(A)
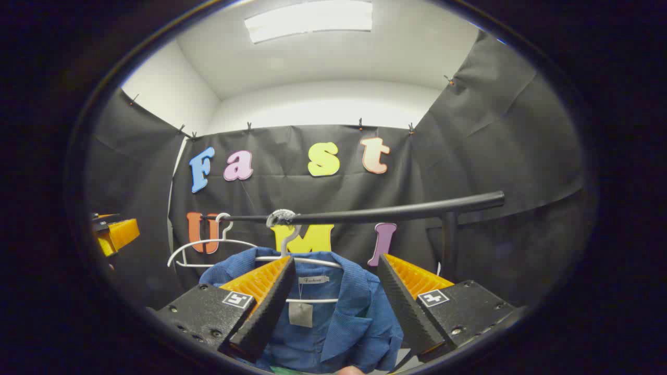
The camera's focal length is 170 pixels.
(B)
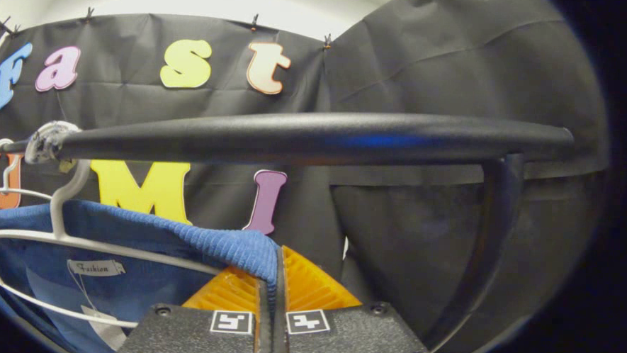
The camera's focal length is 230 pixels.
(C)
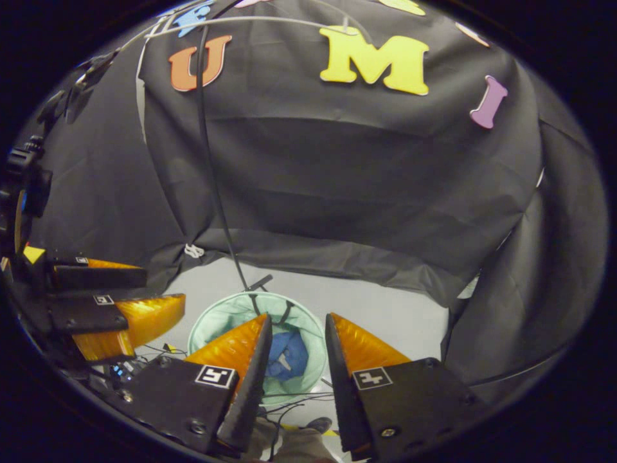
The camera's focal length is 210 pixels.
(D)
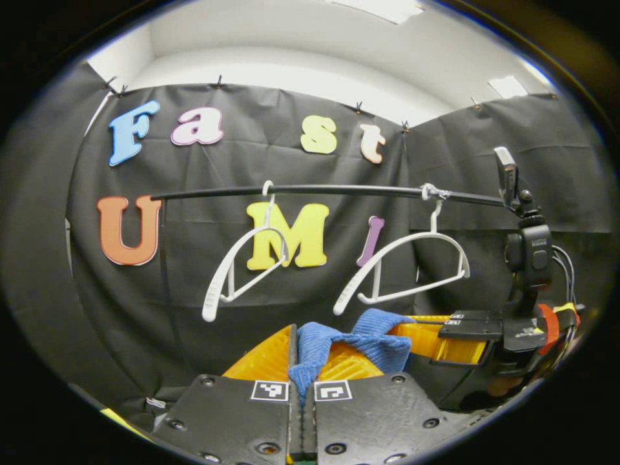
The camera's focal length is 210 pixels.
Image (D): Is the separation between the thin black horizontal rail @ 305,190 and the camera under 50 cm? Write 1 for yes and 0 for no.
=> 1
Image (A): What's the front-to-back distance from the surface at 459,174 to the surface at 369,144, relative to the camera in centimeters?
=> Something like 37.1 cm.
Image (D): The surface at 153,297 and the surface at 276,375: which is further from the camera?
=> The surface at 153,297 is the farther one.
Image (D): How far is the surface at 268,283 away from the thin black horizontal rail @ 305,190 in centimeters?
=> Somewhere around 53.6 cm.
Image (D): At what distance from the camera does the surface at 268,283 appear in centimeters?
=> Estimated at 73.4 cm.
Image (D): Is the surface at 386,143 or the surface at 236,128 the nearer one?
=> The closer one is the surface at 236,128.
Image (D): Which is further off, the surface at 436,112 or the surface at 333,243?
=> The surface at 436,112 is the more distant one.
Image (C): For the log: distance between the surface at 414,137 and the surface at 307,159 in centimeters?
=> I get 40.4 cm.
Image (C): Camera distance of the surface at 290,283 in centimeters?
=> Somewhere near 127.2 cm.
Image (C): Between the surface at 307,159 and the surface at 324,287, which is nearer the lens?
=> The surface at 307,159, by the look of it.
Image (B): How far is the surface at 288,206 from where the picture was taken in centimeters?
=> The depth is 75.3 cm.
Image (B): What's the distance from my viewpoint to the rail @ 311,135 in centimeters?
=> Its depth is about 6.3 cm.
